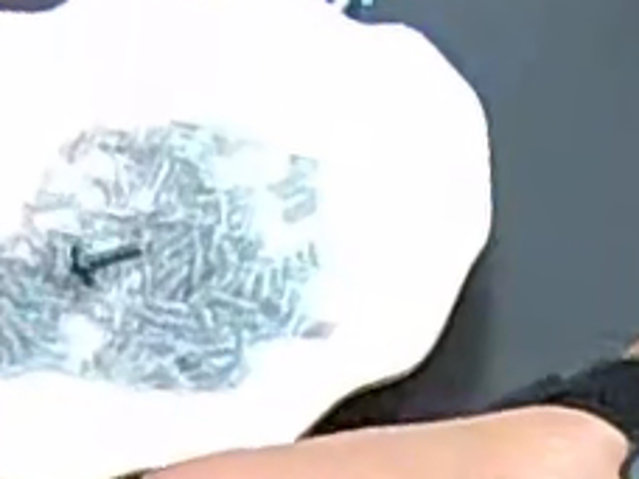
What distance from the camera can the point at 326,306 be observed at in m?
0.416

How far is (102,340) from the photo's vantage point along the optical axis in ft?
1.368

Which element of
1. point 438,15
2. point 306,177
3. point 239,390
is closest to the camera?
point 239,390

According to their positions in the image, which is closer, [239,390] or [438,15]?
[239,390]

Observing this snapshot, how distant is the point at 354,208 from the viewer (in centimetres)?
43.9

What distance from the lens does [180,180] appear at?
457mm

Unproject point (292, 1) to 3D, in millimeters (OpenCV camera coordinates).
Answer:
(-8, -72, 485)

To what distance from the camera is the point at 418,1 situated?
0.523m

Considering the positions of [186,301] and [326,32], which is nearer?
[186,301]

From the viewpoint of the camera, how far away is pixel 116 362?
0.411m

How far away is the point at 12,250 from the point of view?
0.440 meters

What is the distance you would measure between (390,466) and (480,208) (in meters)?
0.158

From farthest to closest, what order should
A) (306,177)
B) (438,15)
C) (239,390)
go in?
1. (438,15)
2. (306,177)
3. (239,390)

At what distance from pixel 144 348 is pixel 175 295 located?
0.018m

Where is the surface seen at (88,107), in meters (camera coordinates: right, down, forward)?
(-0.068, -0.039, 0.476)

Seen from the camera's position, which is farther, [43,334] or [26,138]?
[26,138]

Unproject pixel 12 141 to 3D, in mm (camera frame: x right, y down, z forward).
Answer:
(-89, -28, 467)

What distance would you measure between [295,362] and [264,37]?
0.398 feet

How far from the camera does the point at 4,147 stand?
0.465 meters

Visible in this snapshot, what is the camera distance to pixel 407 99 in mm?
455

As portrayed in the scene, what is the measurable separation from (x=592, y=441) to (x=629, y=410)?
0.047 ft

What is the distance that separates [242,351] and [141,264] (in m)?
0.043
